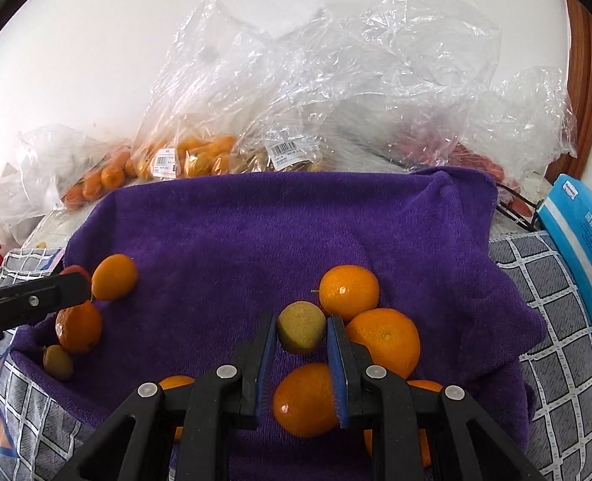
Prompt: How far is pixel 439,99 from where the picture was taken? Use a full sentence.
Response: The range from the camera to pixel 439,99 is 0.162 m.

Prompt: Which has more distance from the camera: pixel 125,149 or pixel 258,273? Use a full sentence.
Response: Out of pixel 258,273 and pixel 125,149, the one further from the camera is pixel 125,149.

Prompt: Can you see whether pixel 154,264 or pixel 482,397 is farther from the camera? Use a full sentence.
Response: Between pixel 482,397 and pixel 154,264, the one that lies farther from the camera is pixel 154,264.

